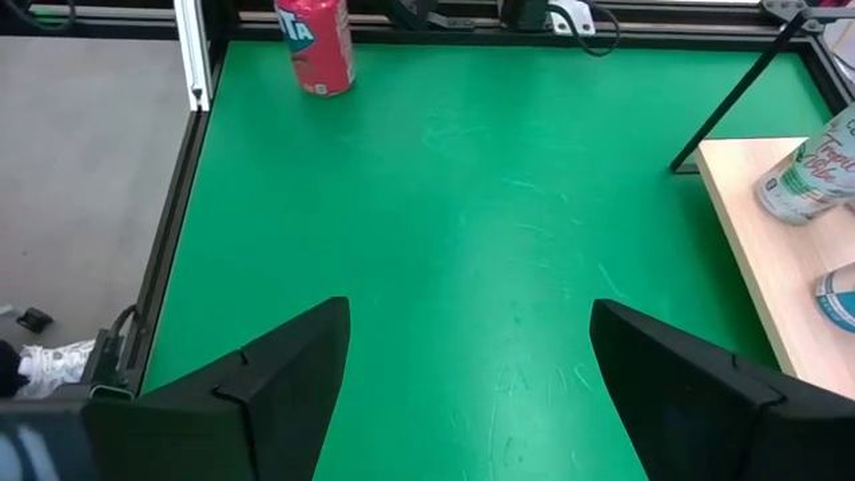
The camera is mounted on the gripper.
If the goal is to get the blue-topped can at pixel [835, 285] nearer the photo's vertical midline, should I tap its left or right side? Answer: right
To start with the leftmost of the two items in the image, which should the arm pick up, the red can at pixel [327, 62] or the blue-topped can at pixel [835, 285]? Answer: the red can
